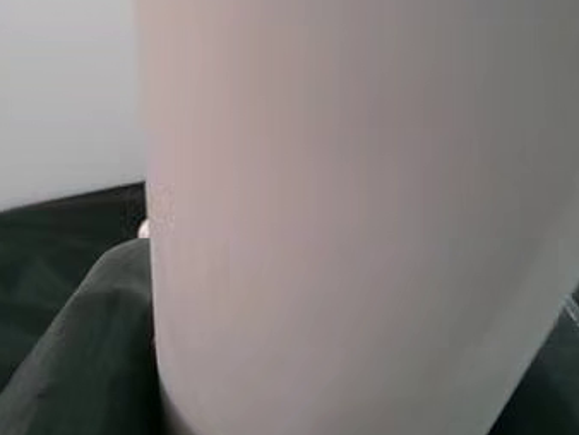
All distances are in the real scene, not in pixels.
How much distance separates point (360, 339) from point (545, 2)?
2.6 cm

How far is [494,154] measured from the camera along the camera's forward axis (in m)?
0.05

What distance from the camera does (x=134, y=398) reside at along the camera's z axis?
6.2 centimetres

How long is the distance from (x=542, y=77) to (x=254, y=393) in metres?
0.03

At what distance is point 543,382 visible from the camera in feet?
0.21

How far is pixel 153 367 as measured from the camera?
0.218ft

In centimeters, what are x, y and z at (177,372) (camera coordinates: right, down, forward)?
(-1.0, 1.4, 6.1)

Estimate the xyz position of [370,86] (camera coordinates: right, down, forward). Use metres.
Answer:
(0.005, -0.009, 0.047)

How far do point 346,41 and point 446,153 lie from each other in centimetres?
1.0

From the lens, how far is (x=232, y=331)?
0.06 m

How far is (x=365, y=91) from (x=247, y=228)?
0.044ft

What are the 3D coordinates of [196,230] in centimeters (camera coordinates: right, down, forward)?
(-0.7, 0.1, 5.3)

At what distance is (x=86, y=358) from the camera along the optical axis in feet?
0.21

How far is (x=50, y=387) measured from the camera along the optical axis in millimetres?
60

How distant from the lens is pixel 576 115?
0.158ft

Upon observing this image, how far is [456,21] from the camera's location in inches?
1.71
